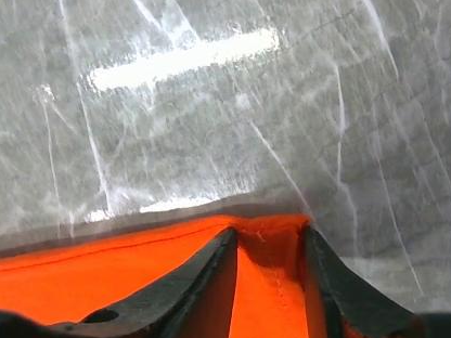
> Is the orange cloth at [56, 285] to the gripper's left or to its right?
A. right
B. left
B.
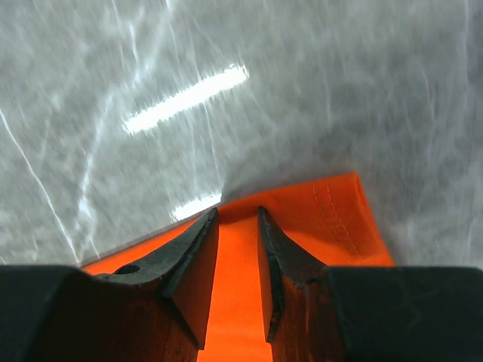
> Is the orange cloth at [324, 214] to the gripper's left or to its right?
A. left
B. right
B.
